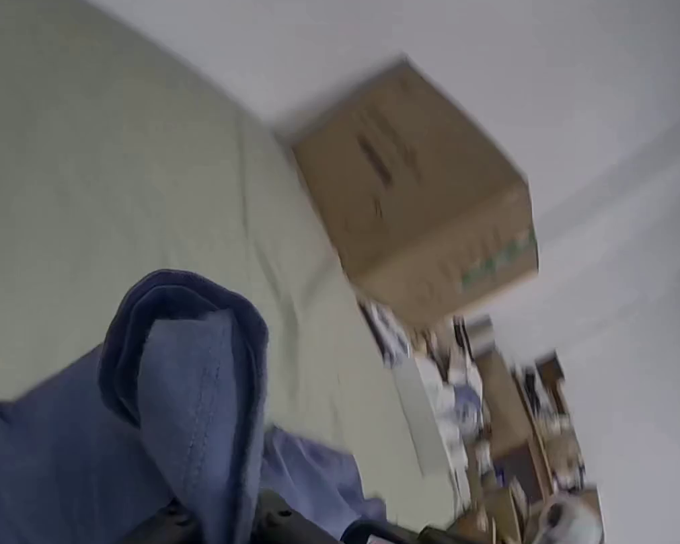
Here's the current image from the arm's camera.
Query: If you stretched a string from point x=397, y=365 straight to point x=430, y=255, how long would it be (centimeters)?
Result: 28.0 cm
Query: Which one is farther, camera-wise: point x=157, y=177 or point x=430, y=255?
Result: Point x=430, y=255
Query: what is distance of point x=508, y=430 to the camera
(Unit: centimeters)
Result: 160.9 cm
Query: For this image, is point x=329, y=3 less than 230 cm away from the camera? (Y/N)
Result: Y
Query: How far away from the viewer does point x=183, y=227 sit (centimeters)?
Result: 44.6 cm
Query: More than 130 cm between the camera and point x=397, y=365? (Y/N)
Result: N
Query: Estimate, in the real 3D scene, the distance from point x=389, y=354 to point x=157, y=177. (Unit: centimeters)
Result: 63.2 cm
